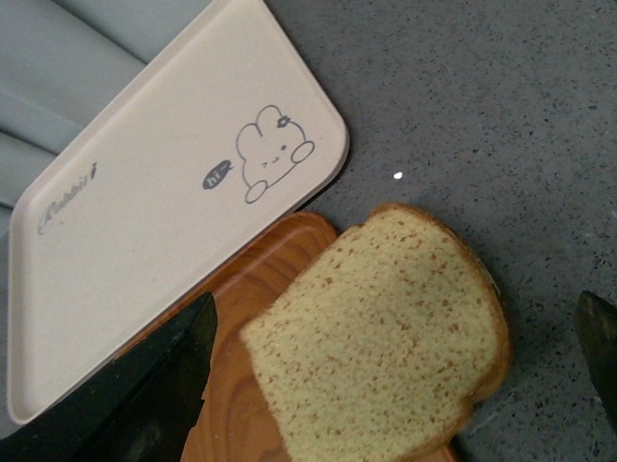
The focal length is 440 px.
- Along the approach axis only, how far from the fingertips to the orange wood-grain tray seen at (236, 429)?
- 8.5 centimetres
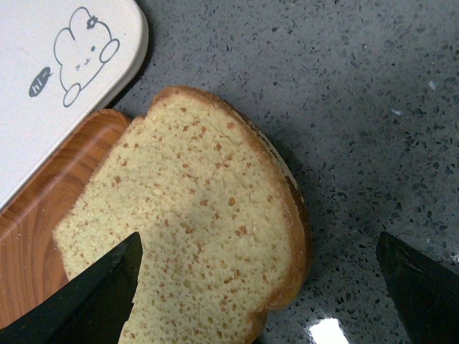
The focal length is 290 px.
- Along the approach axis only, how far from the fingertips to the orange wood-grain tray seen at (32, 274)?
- 6.9 centimetres
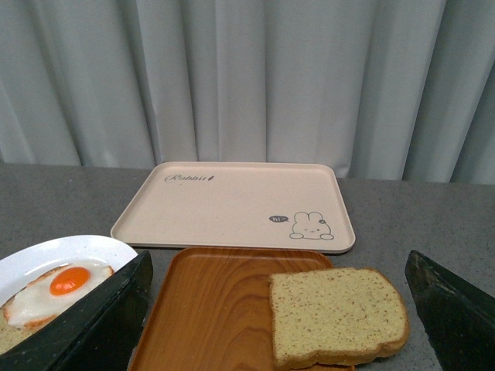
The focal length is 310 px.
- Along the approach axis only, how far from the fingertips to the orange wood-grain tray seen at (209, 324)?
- 15.1 centimetres
